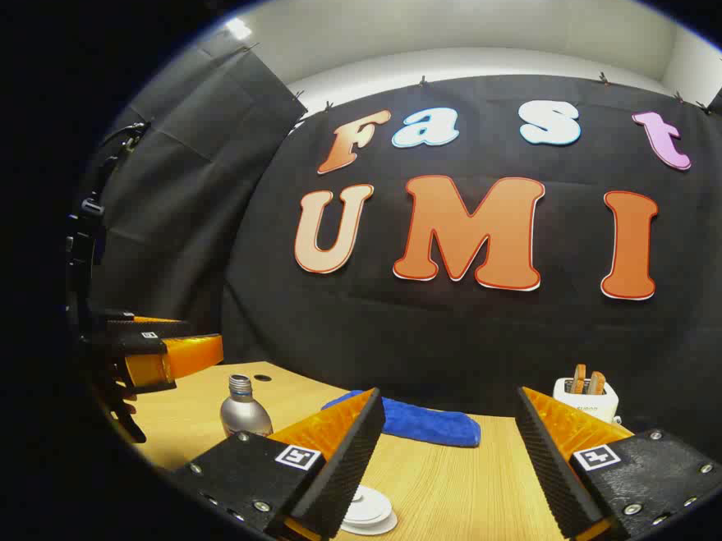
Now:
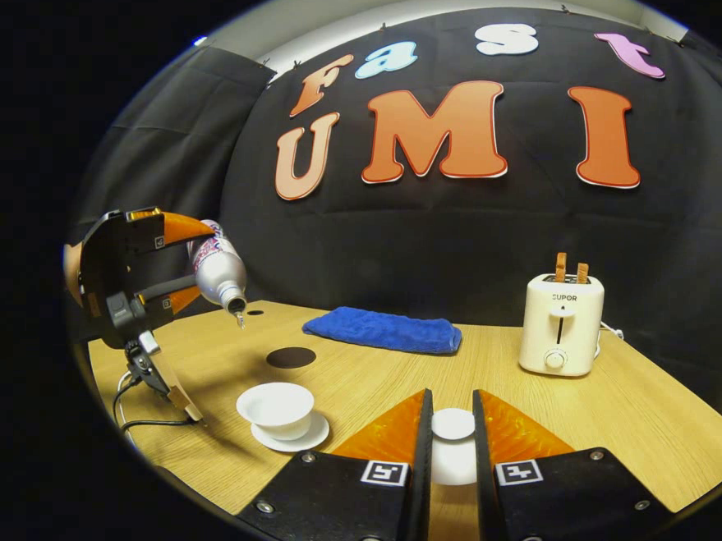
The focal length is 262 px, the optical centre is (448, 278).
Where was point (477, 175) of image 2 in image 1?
[511, 287]
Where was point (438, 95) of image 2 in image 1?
[479, 188]
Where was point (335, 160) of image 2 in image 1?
[363, 239]
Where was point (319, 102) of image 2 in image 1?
[351, 164]
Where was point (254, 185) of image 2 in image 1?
[271, 242]
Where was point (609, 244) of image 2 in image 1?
[618, 347]
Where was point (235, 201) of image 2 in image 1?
[248, 253]
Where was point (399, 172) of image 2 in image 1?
[433, 273]
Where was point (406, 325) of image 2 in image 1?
[426, 417]
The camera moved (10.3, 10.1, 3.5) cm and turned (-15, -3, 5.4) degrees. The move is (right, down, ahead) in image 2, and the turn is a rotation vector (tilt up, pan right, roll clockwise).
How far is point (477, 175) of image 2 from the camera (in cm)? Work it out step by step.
Match in image 1: (511, 287)
Lens distortion: too large to triangulate
Depth ≈ 53.1 cm
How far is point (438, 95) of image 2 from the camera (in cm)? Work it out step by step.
Match in image 1: (479, 188)
Lens distortion: too large to triangulate
Depth ≈ 51.0 cm
